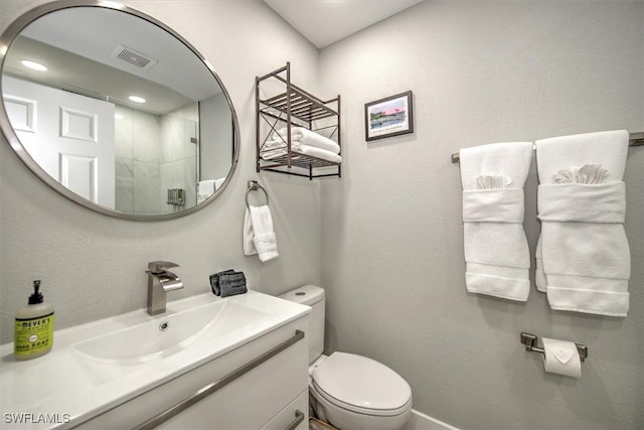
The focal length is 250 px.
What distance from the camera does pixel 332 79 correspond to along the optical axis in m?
1.73

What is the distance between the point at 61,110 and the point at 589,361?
2129 millimetres

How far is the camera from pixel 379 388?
1145 mm

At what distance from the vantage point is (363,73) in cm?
158

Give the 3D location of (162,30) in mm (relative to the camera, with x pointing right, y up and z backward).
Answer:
(-634, 732, -979)

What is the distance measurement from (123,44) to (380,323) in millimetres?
1798

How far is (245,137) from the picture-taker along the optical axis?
130 centimetres

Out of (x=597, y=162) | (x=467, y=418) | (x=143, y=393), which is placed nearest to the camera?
(x=143, y=393)

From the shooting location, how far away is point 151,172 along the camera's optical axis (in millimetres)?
971

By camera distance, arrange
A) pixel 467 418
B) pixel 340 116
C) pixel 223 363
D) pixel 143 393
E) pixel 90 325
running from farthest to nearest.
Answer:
pixel 340 116
pixel 467 418
pixel 90 325
pixel 223 363
pixel 143 393

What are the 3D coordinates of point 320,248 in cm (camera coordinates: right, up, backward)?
(-1, -24, -179)

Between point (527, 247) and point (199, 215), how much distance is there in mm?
1445

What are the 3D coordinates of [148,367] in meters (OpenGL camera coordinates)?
(-0.41, -0.36, -0.58)

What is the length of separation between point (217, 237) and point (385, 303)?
3.41ft

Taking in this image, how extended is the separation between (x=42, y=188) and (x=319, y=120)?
4.73 feet

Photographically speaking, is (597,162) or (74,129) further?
(597,162)

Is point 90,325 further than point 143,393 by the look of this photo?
Yes

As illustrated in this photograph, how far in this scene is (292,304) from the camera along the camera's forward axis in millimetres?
995

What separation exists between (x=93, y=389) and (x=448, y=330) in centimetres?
141

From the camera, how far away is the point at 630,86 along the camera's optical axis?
946mm

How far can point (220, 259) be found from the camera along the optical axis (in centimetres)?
117

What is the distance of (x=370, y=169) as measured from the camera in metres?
1.55

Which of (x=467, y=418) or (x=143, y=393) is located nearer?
(x=143, y=393)
